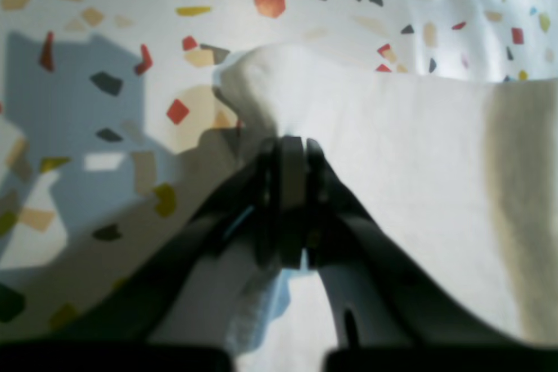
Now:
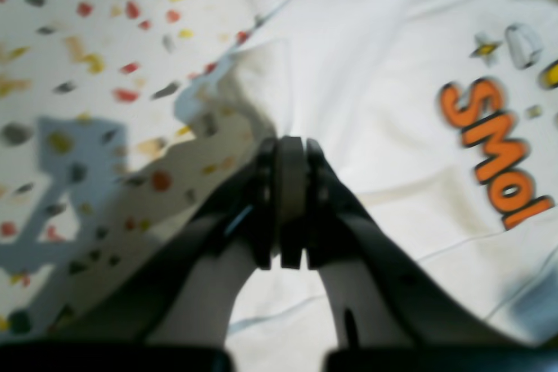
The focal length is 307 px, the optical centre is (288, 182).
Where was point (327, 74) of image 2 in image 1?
[475, 264]
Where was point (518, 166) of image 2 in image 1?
out of view
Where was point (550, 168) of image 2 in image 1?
out of view
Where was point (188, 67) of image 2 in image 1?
hidden
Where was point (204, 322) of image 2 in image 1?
on the gripper
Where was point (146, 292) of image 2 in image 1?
on the gripper
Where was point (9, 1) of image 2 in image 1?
[53, 75]
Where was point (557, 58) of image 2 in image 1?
out of view
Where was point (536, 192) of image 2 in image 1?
out of view
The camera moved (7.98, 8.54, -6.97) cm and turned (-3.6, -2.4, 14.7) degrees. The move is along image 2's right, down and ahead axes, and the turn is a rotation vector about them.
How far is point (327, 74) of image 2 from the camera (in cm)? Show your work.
Same point in image 1: (475, 264)
Lens distortion: small
Corrected for the turn = (475, 264) rotated by (3.6, 2.4, -14.7) degrees = (504, 193)
Shift in x = 504 - 327 = 177 px
Pixels from centre = 504 - 288 = 216 px
Depth = (focal length * move right - pixels from centre * move ahead) / shift = (307 * 7.98 - 216 * (-6.97)) / 177 = (2449.86 - (-1505.52)) / 177 = 3955.38 / 177 = 22.3 cm
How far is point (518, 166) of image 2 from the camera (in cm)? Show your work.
Same point in image 1: out of view, so can't triangulate
Depth ~ 25.3 cm
